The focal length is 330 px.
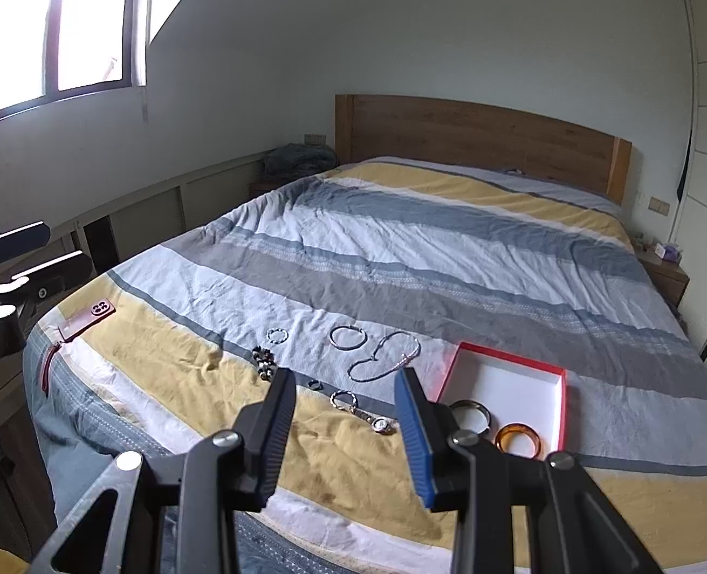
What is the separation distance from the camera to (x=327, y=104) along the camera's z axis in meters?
2.008

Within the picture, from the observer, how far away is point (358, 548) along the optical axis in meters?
0.293

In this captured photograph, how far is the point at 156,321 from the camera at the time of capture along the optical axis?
2.023 feet

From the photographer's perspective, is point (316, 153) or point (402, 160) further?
point (316, 153)

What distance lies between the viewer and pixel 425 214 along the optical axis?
4.125 feet

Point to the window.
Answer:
(53, 24)

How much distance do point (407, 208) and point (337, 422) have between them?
3.386ft

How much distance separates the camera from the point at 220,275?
0.801 meters

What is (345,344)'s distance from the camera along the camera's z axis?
23.95 inches

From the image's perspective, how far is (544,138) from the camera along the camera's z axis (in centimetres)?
152.5

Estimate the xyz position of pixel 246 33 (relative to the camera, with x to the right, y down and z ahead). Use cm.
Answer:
(-65.0, -158.1, 152.8)

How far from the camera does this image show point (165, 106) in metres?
1.285

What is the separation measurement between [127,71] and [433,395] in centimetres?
187.9

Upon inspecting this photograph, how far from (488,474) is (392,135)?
82.39 inches

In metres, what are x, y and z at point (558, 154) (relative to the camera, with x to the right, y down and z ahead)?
(1.180, -0.757, 1.526)

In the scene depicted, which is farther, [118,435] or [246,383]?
[246,383]

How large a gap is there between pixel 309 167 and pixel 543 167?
1.443m

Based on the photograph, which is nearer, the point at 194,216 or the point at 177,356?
the point at 177,356
